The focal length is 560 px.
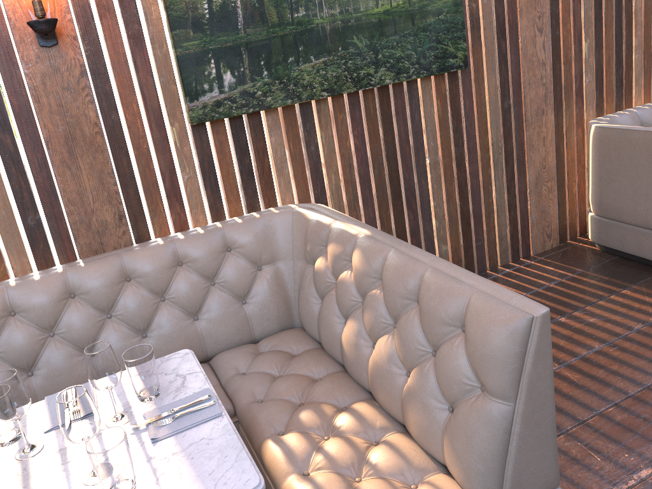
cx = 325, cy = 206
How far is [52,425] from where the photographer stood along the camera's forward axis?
1.67 metres

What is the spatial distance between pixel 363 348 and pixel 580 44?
2.69 m

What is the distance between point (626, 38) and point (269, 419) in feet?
11.4

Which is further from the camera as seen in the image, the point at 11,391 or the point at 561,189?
the point at 561,189

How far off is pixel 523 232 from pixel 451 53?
1.36m

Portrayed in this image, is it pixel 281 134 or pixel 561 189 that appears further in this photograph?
pixel 561 189

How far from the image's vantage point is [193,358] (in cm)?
193

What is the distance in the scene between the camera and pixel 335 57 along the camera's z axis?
2919 mm

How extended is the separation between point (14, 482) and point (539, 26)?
3502 mm

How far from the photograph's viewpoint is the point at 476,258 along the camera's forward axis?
12.1 ft

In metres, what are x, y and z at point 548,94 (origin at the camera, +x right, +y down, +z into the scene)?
(1.45, -0.73, 3.67)

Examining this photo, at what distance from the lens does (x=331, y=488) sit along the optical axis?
1749 mm

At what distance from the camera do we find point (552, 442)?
1.64m

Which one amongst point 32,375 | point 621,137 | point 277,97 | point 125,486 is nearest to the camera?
point 125,486

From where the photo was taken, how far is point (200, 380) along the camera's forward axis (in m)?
1.79

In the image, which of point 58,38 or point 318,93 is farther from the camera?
point 318,93

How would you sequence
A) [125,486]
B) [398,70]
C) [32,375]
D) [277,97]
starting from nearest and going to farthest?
[125,486] < [32,375] < [277,97] < [398,70]

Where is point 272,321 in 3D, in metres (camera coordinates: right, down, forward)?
(-0.26, 0.56, 2.76)

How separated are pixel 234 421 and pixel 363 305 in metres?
0.70

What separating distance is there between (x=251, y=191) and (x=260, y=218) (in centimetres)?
20

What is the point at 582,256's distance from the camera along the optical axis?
3764 mm

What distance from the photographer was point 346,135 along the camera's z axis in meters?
3.11

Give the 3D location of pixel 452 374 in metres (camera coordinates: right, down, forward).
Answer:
(0.38, 0.50, 1.69)
